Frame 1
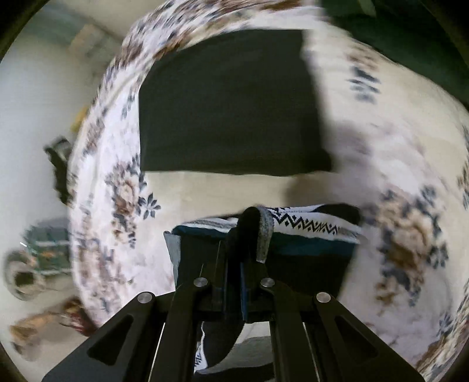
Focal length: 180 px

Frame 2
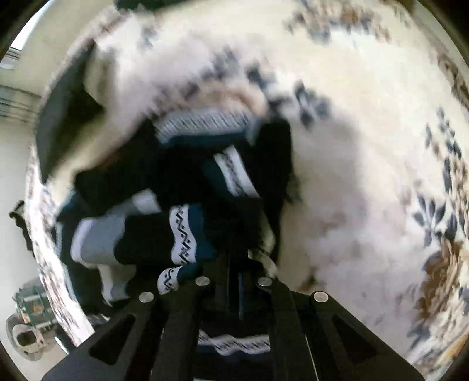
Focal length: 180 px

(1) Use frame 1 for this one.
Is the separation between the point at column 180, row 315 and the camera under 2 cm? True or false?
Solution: false
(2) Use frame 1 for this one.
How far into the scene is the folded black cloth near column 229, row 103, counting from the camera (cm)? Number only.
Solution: 19.3
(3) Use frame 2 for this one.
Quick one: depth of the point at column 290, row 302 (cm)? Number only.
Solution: 6.5
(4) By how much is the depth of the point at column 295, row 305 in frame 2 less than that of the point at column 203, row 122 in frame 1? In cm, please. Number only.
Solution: 13.4
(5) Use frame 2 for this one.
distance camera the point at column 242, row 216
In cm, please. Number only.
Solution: 12.5
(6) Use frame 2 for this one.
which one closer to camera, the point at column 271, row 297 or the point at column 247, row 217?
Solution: point at column 271, row 297
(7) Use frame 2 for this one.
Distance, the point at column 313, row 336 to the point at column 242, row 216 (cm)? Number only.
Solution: 8.8
